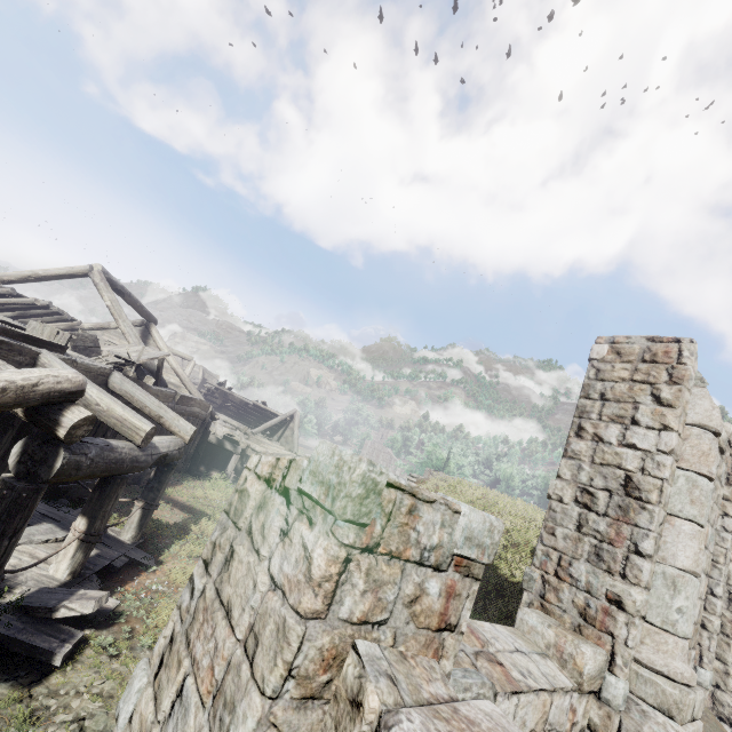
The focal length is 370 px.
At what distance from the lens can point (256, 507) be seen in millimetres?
2336

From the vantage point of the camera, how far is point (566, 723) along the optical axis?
12.6ft

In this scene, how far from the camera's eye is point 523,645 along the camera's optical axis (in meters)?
4.11

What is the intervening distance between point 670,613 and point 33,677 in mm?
7594

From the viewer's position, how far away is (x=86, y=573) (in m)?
6.22

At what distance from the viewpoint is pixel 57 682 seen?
4277 mm

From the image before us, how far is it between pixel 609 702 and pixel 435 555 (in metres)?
4.05

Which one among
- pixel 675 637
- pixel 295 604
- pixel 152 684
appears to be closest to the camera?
pixel 295 604

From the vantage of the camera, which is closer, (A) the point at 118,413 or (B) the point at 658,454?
(B) the point at 658,454

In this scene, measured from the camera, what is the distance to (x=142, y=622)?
5.68m

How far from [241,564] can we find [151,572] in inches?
270

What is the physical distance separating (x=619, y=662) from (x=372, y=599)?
170 inches

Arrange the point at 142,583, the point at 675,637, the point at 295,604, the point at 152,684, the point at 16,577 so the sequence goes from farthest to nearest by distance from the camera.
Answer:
1. the point at 142,583
2. the point at 16,577
3. the point at 675,637
4. the point at 152,684
5. the point at 295,604

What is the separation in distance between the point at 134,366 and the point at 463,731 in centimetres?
1104

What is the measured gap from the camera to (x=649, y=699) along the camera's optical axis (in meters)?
4.02

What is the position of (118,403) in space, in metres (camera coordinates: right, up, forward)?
(-4.49, -0.67, 6.64)

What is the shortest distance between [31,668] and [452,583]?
220 inches

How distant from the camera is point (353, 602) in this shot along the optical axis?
1.79 m

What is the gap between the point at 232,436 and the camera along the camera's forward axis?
22797mm

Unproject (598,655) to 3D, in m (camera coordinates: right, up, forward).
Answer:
(2.62, -3.26, 4.11)

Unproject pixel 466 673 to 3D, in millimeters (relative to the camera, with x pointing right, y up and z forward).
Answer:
(822, -2522, 3006)

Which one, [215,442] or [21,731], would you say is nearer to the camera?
[21,731]

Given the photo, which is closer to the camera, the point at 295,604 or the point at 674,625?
the point at 295,604
